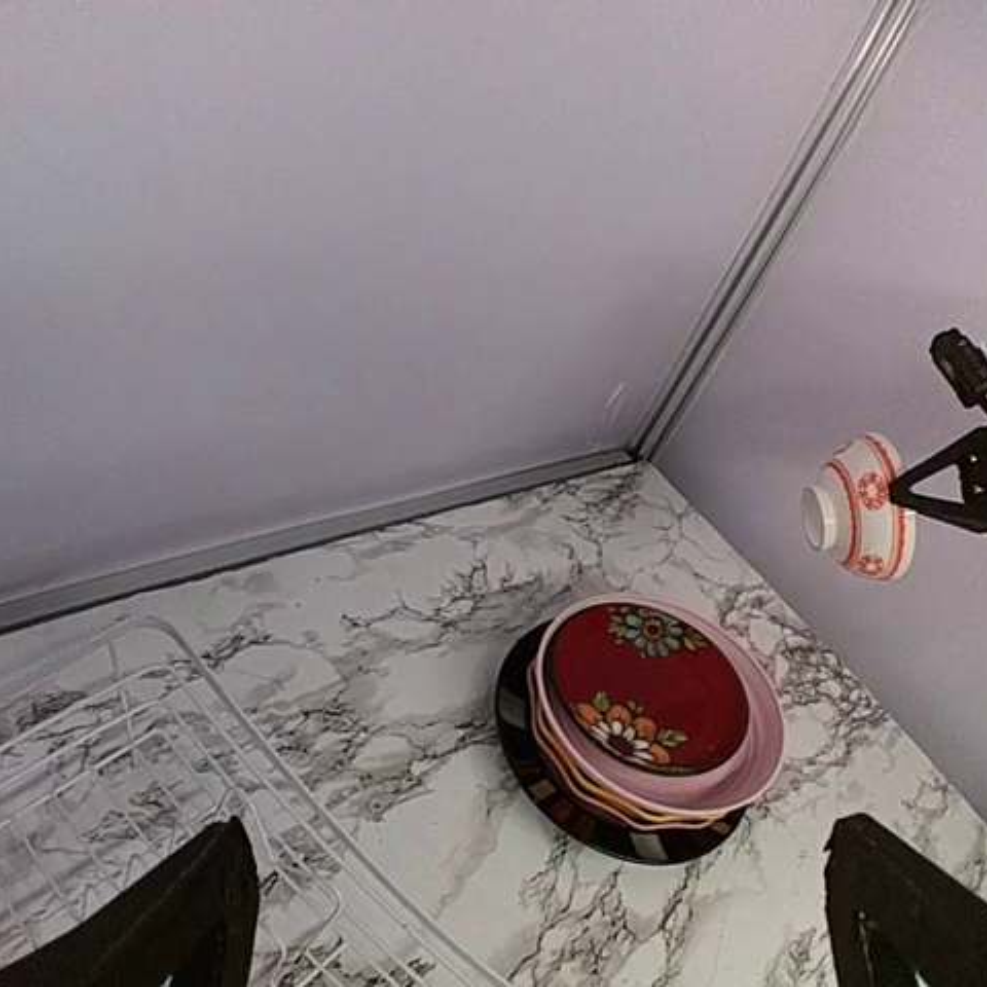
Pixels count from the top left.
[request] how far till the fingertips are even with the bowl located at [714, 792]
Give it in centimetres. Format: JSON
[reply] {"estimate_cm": 25.4}
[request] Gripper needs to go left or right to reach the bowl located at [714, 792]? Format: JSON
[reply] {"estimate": "right"}
